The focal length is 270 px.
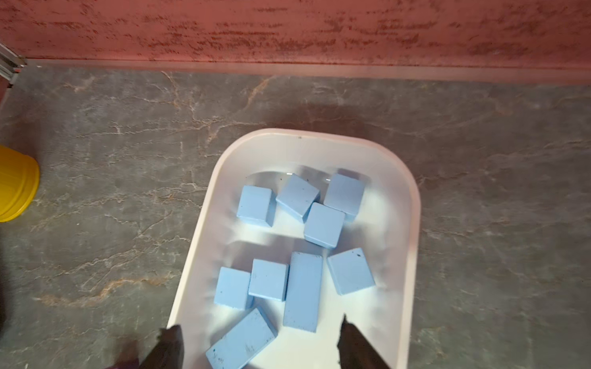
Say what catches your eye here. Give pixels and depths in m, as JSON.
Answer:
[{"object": "white tray", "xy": [414, 223], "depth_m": 0.201}]

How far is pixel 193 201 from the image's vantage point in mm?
291

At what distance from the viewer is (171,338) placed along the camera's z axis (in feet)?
0.258

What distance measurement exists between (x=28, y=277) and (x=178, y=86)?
11.44 inches

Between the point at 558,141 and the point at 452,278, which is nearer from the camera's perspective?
the point at 452,278

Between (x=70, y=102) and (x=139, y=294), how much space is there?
0.297 meters

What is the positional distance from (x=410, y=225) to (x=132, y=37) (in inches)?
15.73

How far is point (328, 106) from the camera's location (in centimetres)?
31.2

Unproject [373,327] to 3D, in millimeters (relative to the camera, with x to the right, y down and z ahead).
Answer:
(62, 110, 227)

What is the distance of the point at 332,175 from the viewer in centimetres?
26.3

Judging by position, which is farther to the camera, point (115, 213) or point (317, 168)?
point (115, 213)

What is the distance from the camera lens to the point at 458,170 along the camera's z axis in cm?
27.7

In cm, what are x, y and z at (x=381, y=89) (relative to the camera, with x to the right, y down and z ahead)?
(9.1, -9.7, 31.2)

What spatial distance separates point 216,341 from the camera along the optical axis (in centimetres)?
24.2

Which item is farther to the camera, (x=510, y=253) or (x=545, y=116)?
(x=545, y=116)

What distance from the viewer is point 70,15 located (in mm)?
319

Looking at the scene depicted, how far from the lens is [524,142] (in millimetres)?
279

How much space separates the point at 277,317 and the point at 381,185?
145 mm
